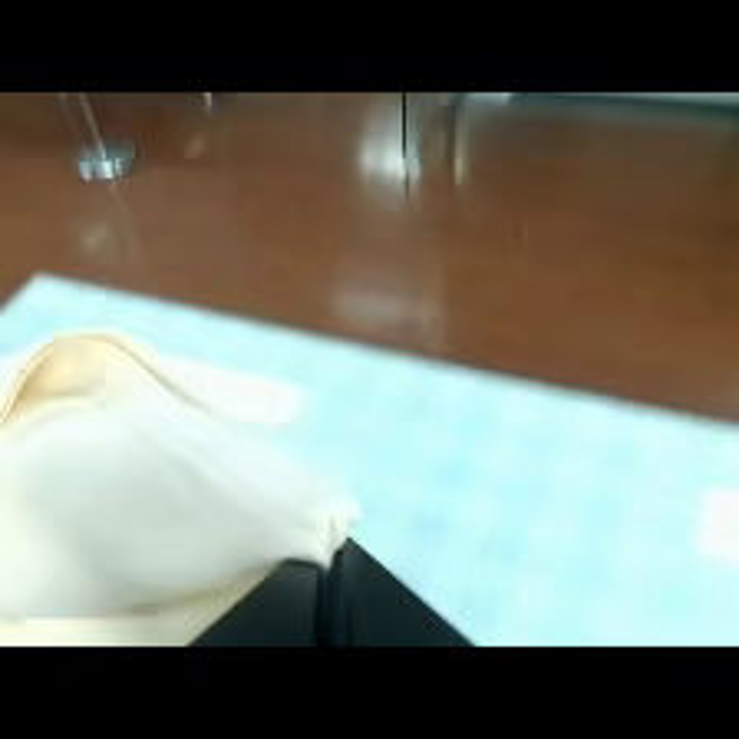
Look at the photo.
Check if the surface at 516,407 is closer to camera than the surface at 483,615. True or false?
false
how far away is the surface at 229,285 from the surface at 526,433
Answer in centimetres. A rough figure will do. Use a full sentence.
A string stretched from the surface at 526,433 to the surface at 229,285 would measure 52cm.
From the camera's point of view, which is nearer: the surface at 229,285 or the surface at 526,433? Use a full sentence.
When the surface at 229,285 and the surface at 526,433 are compared by distance to the camera, the closer is the surface at 526,433.
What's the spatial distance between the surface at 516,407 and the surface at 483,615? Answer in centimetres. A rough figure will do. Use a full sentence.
In the real scene, the surface at 516,407 and the surface at 483,615 are separated by 26cm, point to point.
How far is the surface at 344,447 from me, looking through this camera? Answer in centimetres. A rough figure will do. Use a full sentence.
Measured from the camera, the surface at 344,447 is 85cm away.
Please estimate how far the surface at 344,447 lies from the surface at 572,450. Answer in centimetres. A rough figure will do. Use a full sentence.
Going straight from the surface at 344,447 to the surface at 572,450 covers 25cm.
